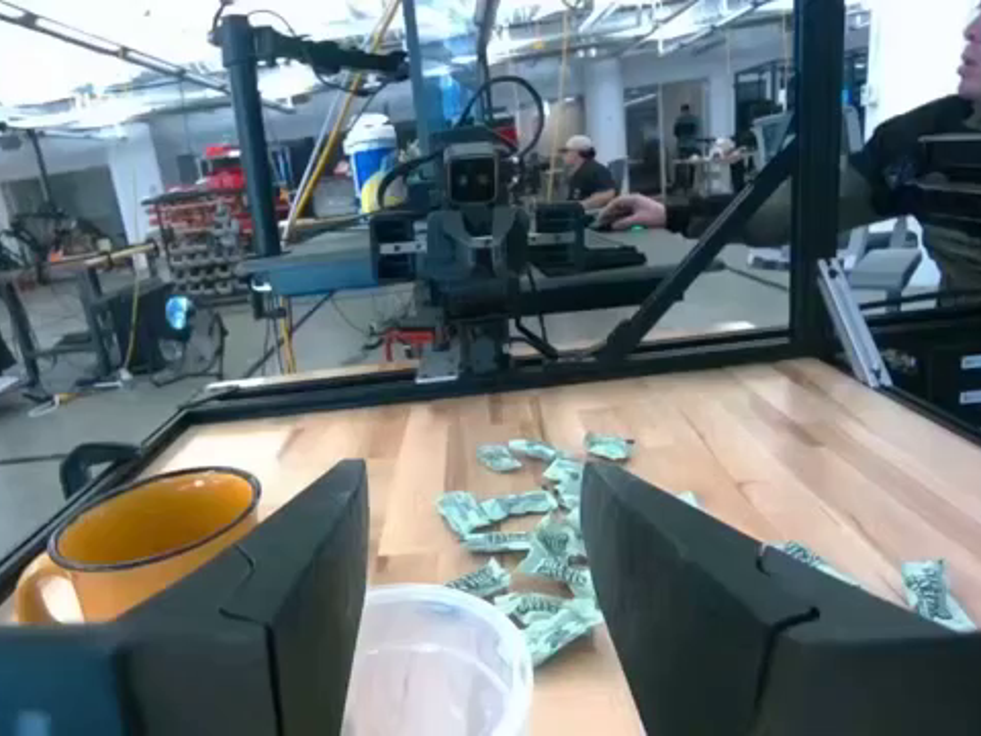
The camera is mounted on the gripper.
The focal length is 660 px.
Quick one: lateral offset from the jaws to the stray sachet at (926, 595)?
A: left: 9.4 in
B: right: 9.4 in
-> B
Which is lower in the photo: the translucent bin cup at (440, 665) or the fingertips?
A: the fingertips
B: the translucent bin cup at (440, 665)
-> B
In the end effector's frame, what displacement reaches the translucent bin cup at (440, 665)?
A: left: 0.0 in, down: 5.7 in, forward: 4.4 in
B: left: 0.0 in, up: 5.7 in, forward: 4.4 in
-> A
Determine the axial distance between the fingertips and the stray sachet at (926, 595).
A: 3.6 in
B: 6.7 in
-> B
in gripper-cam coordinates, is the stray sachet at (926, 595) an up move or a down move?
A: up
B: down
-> B
